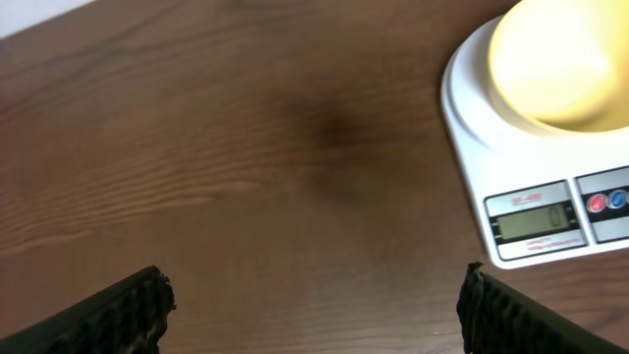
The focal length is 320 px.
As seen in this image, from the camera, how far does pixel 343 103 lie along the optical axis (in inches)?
13.48

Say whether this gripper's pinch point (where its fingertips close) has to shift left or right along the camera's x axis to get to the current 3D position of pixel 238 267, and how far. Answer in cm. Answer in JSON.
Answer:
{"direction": "left", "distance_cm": 8.0}

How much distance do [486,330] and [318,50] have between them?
0.337 metres

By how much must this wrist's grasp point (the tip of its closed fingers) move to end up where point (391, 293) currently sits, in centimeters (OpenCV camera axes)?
(6.9, 7.2, 19.5)

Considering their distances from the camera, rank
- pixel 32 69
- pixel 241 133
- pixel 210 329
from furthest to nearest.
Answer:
1. pixel 32 69
2. pixel 241 133
3. pixel 210 329

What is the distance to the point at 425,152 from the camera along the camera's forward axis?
0.312 metres

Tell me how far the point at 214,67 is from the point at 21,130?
0.988 ft

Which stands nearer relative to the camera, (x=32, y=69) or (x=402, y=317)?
(x=402, y=317)

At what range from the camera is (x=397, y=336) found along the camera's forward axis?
0.923 ft

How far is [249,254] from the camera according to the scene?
328 millimetres

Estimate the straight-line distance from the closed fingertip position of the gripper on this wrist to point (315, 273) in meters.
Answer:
0.222

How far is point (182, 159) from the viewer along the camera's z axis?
37.2cm

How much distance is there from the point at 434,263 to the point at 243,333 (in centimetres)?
19.6

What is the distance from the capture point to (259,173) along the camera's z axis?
13.61 inches

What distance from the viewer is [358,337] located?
28.8 cm

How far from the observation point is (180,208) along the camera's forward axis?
14.09 inches

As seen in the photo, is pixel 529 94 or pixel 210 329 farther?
pixel 210 329

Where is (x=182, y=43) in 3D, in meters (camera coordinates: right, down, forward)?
(-0.175, -0.173, 0.411)

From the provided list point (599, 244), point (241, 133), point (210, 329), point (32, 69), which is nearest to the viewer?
point (599, 244)

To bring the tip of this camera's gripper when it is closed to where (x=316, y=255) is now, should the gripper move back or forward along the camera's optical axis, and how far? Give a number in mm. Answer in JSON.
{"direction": "forward", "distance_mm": 218}

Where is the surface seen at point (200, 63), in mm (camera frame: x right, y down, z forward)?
(-146, -143, 398)

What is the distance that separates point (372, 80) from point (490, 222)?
182mm

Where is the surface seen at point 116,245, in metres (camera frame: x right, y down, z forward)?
(-0.232, 0.078, 0.366)

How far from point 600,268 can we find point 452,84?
0.195 meters

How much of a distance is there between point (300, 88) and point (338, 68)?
0.048 meters

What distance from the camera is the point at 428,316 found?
0.917ft

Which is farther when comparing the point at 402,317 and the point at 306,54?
the point at 306,54
